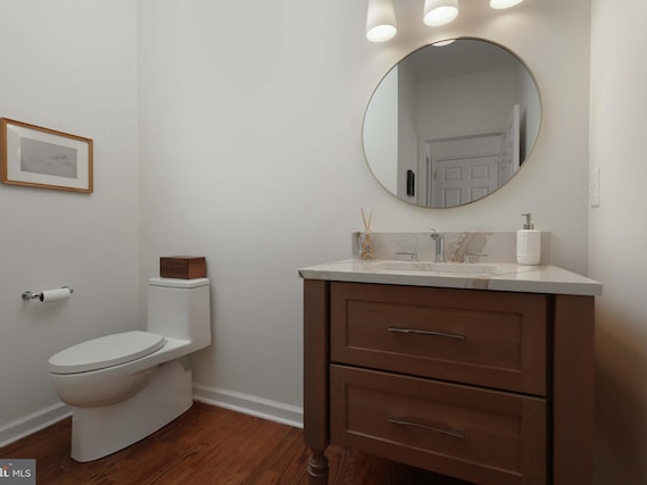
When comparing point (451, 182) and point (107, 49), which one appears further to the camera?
point (107, 49)

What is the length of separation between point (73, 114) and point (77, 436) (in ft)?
5.39

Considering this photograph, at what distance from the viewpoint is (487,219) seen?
4.43 feet

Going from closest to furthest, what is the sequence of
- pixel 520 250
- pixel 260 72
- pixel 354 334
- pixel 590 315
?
pixel 590 315 < pixel 354 334 < pixel 520 250 < pixel 260 72

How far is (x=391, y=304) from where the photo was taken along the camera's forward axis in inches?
37.7

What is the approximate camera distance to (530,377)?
2.67 ft

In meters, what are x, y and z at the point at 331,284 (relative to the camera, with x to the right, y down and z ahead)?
(0.03, 0.13, 1.04)

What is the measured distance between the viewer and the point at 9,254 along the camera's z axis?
1562 millimetres

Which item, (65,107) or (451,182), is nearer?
(451,182)

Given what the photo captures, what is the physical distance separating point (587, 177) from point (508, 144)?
30 cm

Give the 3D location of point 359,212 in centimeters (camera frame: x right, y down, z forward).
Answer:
(17, -14, 155)

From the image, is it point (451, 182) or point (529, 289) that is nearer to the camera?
point (529, 289)

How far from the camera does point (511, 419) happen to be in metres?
0.84

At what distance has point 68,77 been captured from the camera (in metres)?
1.79

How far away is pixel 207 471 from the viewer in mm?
1328

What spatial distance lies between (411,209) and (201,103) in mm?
1371

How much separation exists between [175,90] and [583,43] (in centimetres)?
204

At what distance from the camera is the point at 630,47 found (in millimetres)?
872

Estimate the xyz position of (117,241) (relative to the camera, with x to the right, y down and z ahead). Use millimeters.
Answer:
(-1304, -7, 2053)

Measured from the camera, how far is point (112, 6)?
1988 mm

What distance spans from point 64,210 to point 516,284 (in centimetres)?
216

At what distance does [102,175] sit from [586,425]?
8.02 feet

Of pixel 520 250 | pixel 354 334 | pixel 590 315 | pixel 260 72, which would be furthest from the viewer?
pixel 260 72
